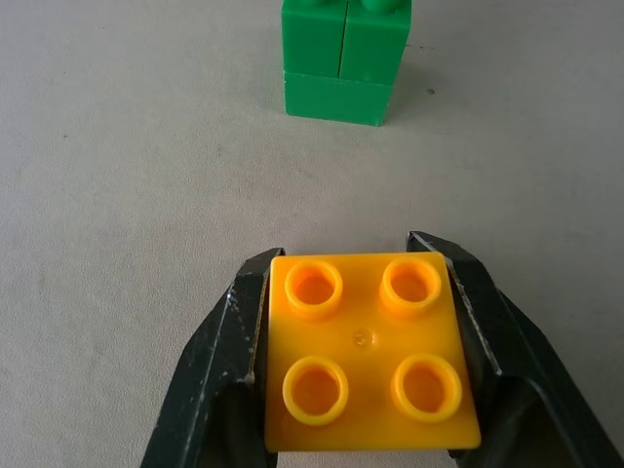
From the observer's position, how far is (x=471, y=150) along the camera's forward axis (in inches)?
4.75

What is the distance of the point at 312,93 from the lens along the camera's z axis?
11.6 cm

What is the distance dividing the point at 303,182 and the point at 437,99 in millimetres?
54

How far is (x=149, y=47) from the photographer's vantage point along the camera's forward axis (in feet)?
0.445

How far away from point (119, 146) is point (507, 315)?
11.7cm

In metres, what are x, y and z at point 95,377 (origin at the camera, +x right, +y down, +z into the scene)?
(-0.054, 0.035, 0.094)

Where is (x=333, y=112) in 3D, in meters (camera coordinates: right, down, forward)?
(0.007, -0.039, 0.122)

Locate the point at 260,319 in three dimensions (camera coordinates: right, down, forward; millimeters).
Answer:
(-10, 16, 72)

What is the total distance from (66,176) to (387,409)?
4.43 inches

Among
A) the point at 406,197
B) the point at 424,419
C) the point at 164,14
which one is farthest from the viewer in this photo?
the point at 164,14

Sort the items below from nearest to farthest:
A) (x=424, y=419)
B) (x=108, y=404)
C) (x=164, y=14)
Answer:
1. (x=424, y=419)
2. (x=108, y=404)
3. (x=164, y=14)

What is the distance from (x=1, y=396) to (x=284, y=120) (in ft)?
0.349

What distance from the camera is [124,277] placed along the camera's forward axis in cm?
10.4

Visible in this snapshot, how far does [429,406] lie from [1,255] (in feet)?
0.384

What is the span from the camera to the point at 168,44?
0.448 ft

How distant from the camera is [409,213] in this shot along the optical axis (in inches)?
4.42

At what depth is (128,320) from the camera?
100mm

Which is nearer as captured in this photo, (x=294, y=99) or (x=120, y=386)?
(x=120, y=386)

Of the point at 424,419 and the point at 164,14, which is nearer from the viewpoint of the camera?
the point at 424,419

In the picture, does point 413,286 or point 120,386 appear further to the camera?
point 120,386

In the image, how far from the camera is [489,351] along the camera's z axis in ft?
0.201

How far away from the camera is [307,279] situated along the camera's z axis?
7.3 cm

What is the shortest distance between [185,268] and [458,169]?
8.6 cm
